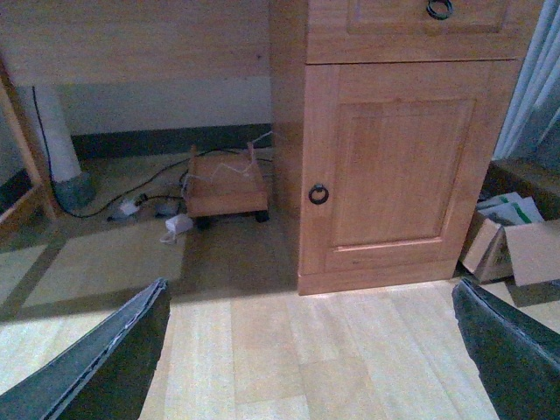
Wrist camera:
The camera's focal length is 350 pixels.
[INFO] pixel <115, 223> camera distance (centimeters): 118
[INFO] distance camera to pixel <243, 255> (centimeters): 102
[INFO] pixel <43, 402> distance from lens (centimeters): 6
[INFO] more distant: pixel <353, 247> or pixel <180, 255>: pixel <180, 255>
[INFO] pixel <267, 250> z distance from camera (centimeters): 103
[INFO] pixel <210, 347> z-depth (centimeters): 74
